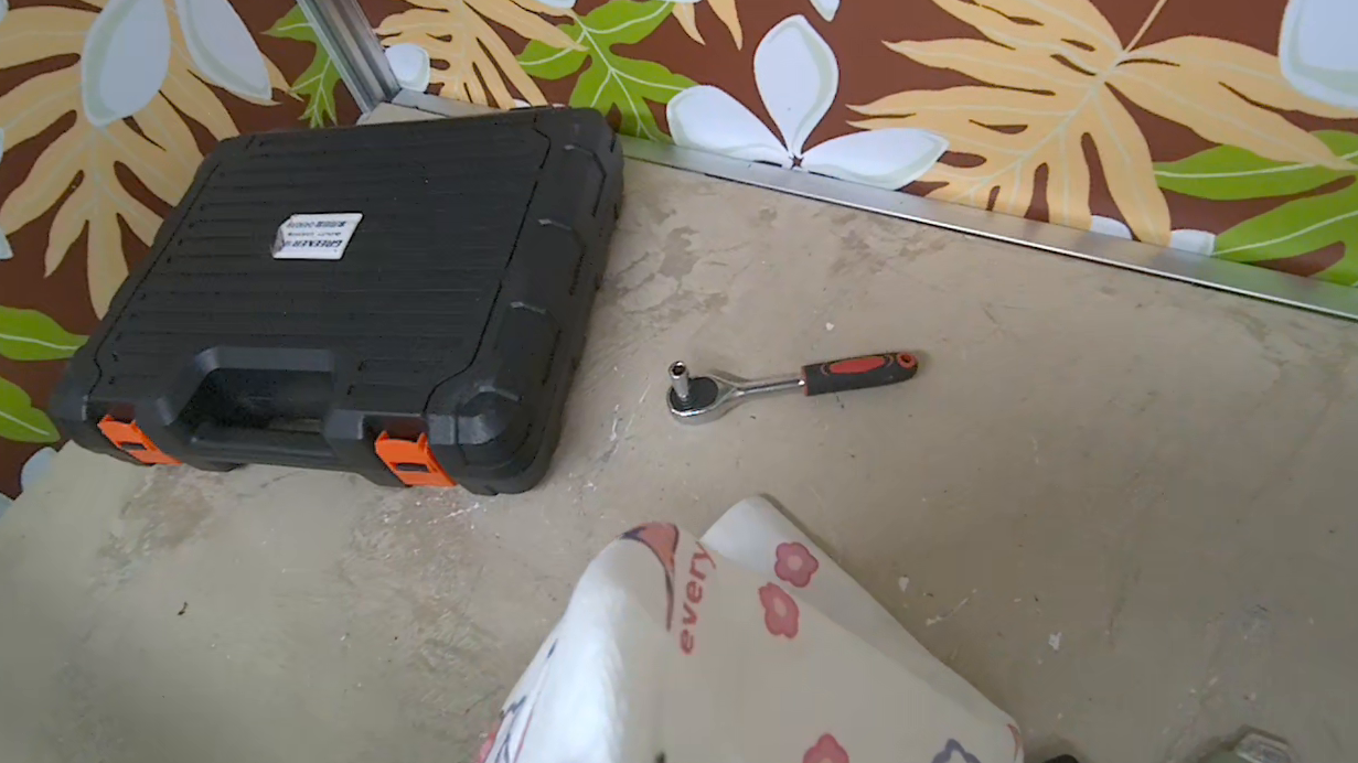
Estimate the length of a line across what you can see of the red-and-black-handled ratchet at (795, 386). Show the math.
Real size ≈ 14.0 cm
Edge pixels: (667, 393), (901, 382)
Size in pixels = √((901 − 667)² + (393 − 382)²) = 234 px
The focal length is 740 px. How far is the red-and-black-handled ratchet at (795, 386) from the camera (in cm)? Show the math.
Depth = focal length × real size ÷ size in pixels = 740 × 14.0 ÷ 234 = 44.3 cm
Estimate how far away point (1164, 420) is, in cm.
40.1
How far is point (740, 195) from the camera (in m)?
0.56
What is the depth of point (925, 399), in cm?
44.0
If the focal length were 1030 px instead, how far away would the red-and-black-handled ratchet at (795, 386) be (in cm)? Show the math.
Depth = focal length × real size ÷ size in pixels = 1030 × 14.0 ÷ 234 = 61.6 cm
